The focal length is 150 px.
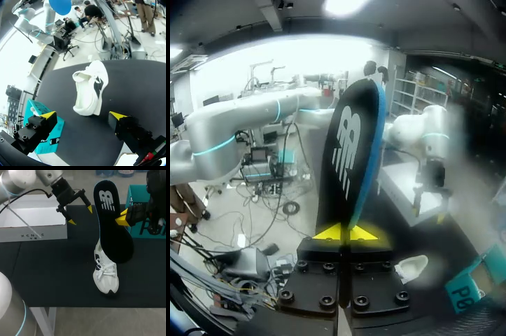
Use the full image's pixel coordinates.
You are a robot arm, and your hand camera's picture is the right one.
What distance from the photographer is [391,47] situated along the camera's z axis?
11.772ft

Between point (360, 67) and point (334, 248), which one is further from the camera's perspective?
point (360, 67)

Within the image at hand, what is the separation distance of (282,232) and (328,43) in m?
4.78

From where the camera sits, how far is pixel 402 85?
437.7 centimetres

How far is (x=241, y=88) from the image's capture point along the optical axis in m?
3.15

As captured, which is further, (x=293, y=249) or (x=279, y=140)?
(x=279, y=140)

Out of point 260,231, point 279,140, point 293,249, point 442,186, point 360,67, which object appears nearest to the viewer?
point 442,186

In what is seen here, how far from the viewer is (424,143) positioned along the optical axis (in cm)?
41.1

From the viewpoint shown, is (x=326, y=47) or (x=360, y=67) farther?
(x=360, y=67)

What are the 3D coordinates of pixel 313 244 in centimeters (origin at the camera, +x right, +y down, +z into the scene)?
(-1.5, 4.4, 7.7)

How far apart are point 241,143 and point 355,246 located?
3631mm

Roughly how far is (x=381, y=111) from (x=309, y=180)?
198.0cm

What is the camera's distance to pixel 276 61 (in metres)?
3.13

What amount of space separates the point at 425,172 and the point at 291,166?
6.457 ft

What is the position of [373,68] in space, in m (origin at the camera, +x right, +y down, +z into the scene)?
(1.085, -3.143, 3.816)

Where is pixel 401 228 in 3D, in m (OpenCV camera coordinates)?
(0.296, 0.287, 0.612)

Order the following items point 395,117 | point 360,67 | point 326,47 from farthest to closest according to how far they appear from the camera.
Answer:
point 395,117, point 360,67, point 326,47

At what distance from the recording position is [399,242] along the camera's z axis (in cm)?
55.0

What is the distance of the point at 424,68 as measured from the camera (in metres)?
3.73

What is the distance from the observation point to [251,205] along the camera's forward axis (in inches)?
63.11

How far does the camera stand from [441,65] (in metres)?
3.08

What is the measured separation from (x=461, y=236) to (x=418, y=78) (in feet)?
13.64

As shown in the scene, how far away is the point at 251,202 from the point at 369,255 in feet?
6.49
